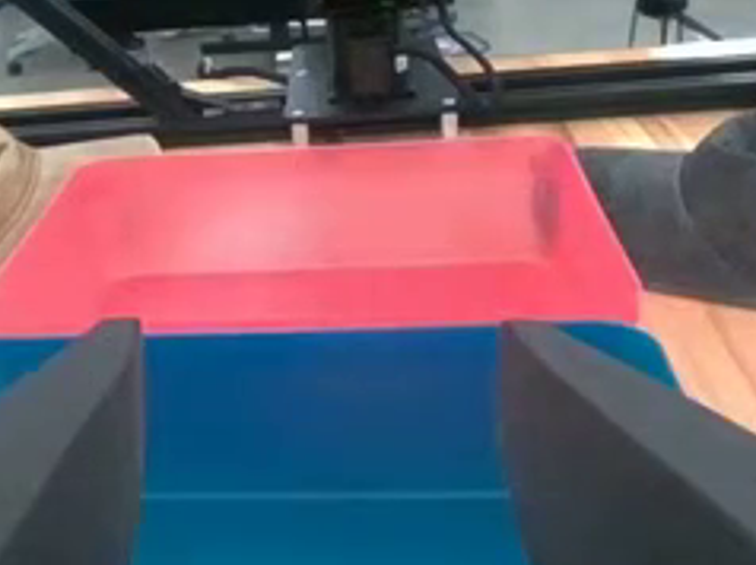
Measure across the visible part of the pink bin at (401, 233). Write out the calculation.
True span ≈ 25.4 cm
Opposite edges: (25, 242), (612, 228)
Span in the image = √((612 - 25)² + (242 - 228)²) = 587 px
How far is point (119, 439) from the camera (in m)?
0.086
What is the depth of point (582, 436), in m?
0.083
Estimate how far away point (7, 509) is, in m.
0.064
